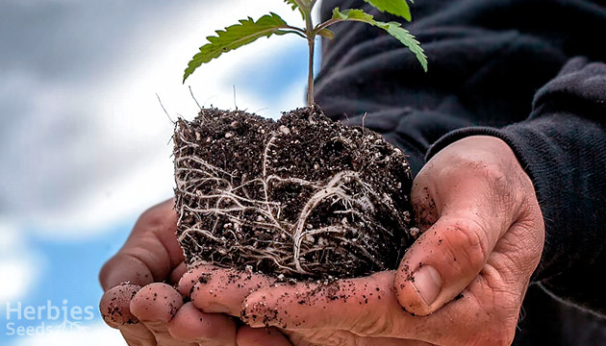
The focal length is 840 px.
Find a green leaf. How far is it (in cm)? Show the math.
Pixel: (237, 38)
Endpoints: (185, 70), (281, 18)
Size in pixels = √((281 - 185)² + (70 - 18)²) = 109 px
Real size ≈ 4.3 cm
Depth = focal length × real size / size in pixels = 840 × 4.3 / 109 = 33.1 cm
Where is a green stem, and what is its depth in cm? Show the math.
Pixel: (311, 51)
Endpoints: (310, 106), (312, 3)
Size in pixels = √((312 - 310)² + (106 - 3)²) = 103 px
Real size ≈ 4.1 cm
Depth = focal length × real size / size in pixels = 840 × 4.1 / 103 = 33.4 cm
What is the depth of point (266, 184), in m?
0.316
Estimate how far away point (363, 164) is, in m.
0.322
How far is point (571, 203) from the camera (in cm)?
40.0
